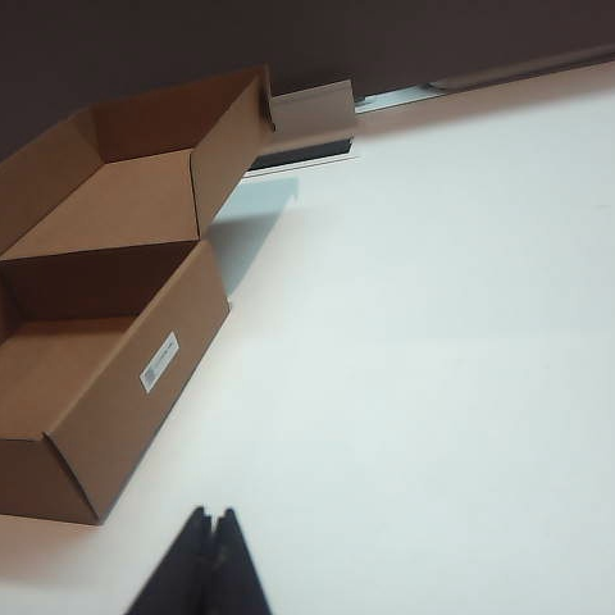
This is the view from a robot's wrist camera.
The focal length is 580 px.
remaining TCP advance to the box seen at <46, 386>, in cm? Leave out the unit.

24.8

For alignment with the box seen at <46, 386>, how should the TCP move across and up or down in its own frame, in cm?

left by 15.0, down by 17.6

